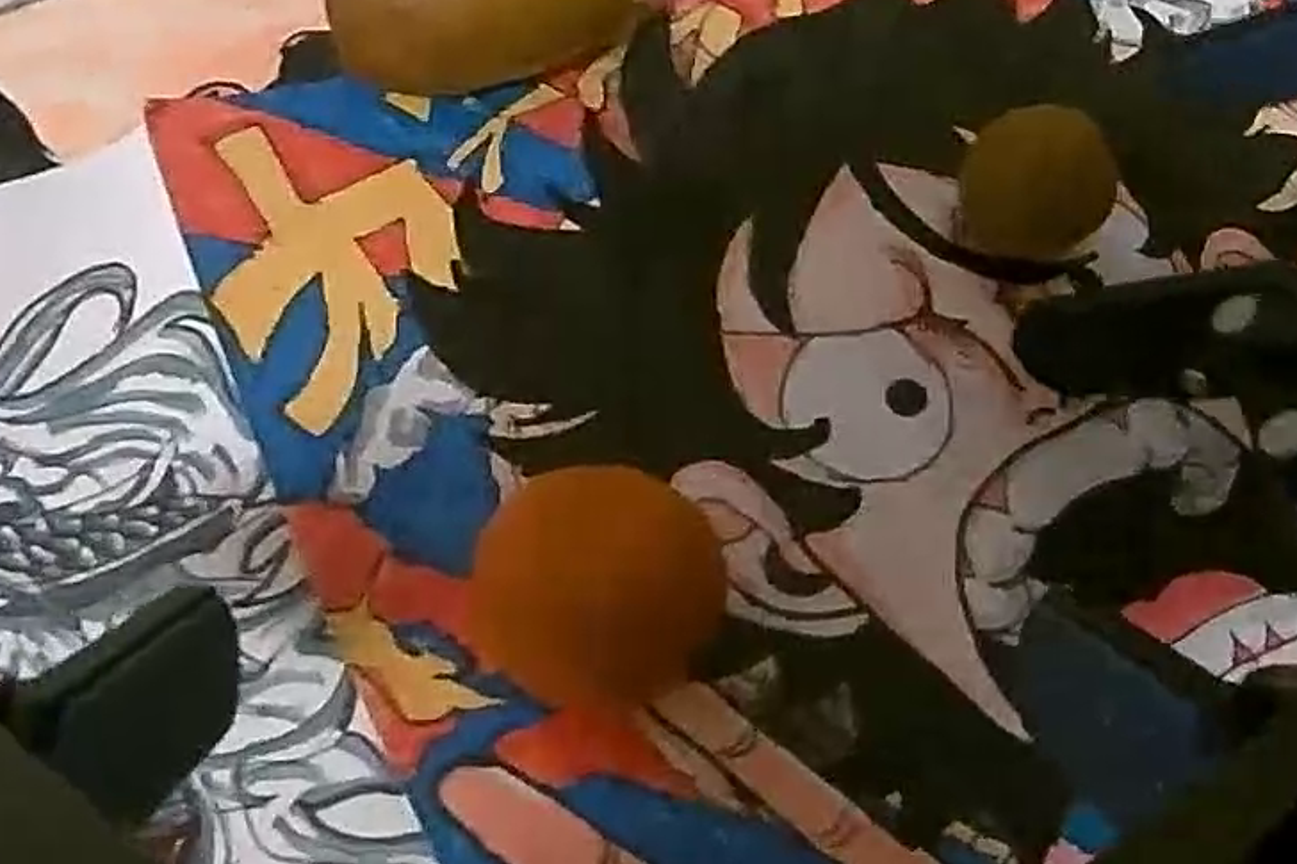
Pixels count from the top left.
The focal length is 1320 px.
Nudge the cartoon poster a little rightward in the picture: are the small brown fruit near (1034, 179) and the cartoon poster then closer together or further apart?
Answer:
closer together
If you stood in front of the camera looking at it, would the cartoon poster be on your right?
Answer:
yes
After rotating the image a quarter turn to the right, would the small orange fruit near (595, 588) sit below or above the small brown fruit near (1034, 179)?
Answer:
above
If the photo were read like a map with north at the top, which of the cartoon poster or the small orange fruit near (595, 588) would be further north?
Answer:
the cartoon poster
